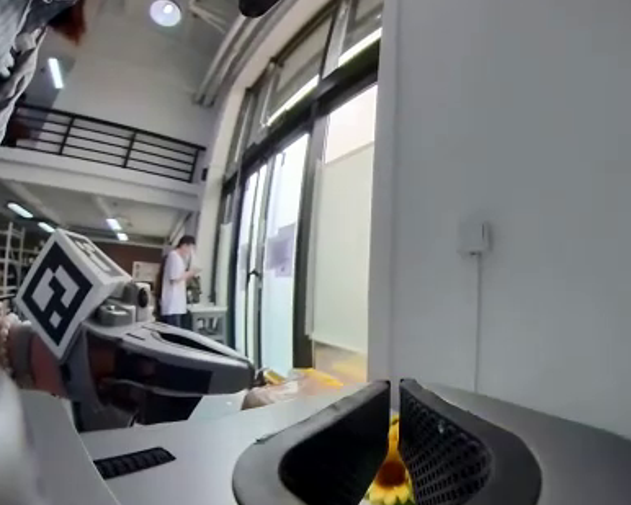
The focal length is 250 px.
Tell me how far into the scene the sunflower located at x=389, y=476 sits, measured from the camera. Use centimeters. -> The sunflower located at x=389, y=476 is at a depth of 22.0 centimeters.
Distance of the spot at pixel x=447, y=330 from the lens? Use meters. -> The range from the camera to the spot at pixel x=447, y=330 is 0.574 meters.
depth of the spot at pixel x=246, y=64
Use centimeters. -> The spot at pixel x=246, y=64 has a depth from the camera of 354.5 centimeters.
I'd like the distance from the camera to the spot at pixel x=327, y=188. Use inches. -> The distance from the camera to the spot at pixel x=327, y=188 is 67.5 inches.
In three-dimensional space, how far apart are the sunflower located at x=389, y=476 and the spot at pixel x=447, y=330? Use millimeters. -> The sunflower located at x=389, y=476 and the spot at pixel x=447, y=330 are 451 millimeters apart.
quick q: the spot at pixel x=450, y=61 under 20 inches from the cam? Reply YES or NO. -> NO.
